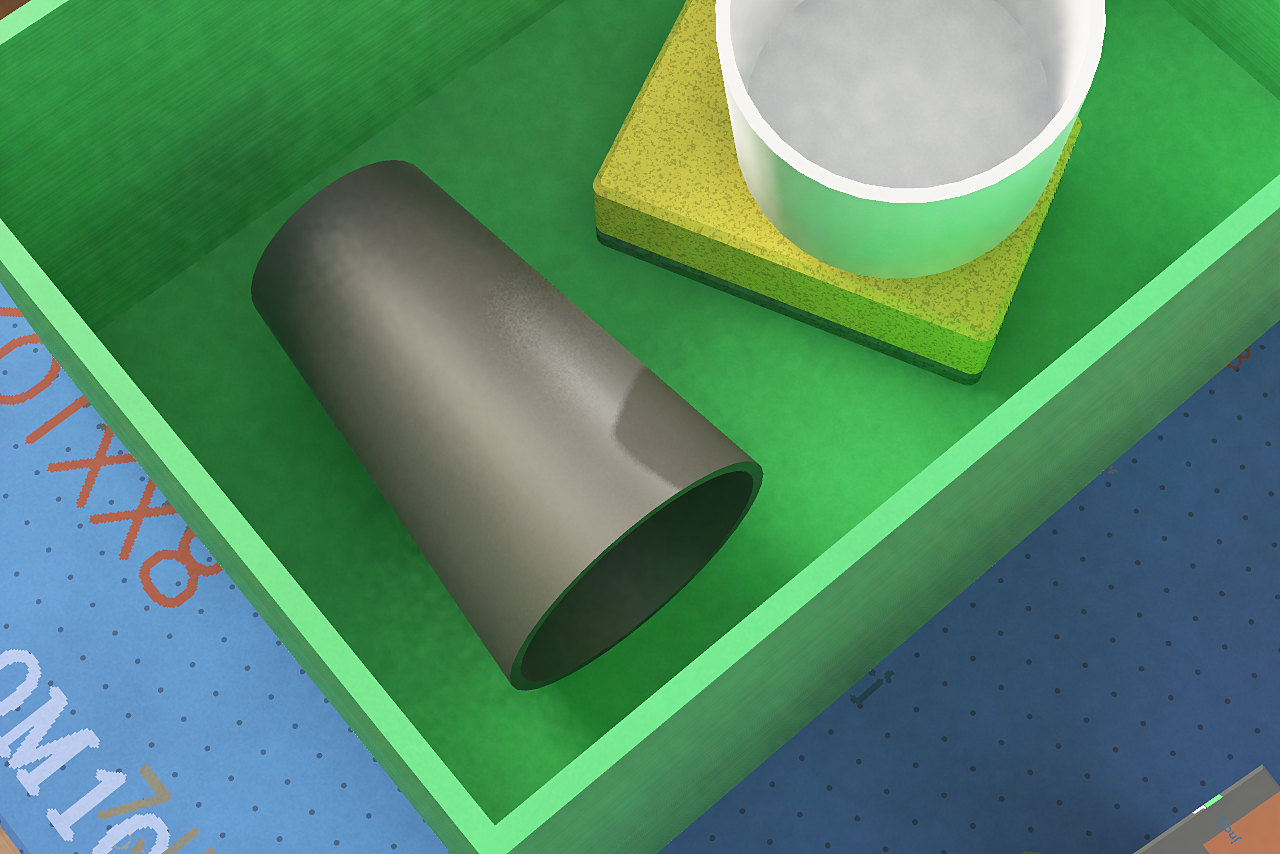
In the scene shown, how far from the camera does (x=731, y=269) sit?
487mm

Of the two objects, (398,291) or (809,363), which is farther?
(809,363)

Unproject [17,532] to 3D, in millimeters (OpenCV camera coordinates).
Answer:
(-155, 26, 481)

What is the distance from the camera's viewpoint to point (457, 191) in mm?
514

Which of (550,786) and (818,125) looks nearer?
(550,786)

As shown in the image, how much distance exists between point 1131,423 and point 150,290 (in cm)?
25.0

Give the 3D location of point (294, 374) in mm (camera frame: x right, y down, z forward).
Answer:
(-88, -13, 494)

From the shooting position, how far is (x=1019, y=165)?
393mm

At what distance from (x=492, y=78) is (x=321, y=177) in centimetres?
5.4

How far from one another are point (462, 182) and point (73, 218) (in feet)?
0.347

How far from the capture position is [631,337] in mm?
497

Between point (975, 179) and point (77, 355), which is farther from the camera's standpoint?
point (975, 179)

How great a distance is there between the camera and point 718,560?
0.473m

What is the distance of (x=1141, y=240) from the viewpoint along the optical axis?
0.505m

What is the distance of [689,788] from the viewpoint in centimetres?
41.1

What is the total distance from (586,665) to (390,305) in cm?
10.1

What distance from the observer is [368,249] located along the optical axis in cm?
43.4

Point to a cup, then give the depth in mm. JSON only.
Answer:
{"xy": [498, 421], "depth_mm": 413}
